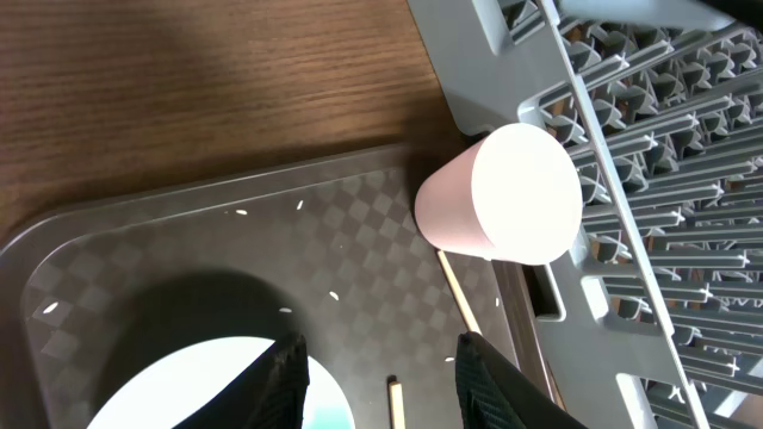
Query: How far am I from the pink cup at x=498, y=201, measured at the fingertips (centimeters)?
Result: Roughly 12.7 centimeters.
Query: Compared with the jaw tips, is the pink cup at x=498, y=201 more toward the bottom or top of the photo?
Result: Top.
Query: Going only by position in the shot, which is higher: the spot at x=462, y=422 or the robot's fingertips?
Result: The robot's fingertips.
